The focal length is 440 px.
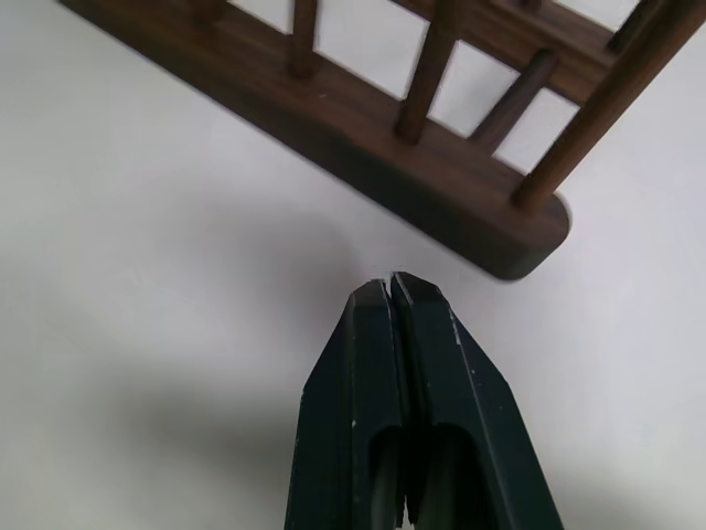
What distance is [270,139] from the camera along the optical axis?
0.460 ft

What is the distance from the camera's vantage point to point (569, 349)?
118 mm

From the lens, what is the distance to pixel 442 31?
10.9 centimetres

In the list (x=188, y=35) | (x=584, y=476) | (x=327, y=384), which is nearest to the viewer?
(x=327, y=384)

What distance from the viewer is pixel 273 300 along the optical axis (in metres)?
0.113

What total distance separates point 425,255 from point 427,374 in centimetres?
7.0

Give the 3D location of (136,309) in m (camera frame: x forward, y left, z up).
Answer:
(0.107, 0.052, -0.011)

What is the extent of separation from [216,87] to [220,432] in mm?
105

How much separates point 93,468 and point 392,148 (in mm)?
103

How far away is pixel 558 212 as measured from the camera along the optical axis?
0.423 feet

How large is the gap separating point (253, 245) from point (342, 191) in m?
0.033

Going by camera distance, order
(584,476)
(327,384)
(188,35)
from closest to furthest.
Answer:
(327,384) < (584,476) < (188,35)

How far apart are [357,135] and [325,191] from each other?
0.85 inches

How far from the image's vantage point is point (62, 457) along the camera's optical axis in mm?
90

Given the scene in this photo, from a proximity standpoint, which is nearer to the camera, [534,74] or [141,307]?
[141,307]

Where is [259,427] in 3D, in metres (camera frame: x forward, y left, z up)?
(0.097, 0.020, -0.036)

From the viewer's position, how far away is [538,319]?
0.400ft

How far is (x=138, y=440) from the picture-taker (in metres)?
0.093

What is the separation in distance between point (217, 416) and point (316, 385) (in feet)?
0.143

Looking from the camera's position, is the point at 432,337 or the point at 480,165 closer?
the point at 432,337

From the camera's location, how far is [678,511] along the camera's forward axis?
0.336 feet

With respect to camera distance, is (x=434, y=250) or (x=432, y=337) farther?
(x=434, y=250)

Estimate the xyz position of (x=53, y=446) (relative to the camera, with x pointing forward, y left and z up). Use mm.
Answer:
(90, 62, -38)
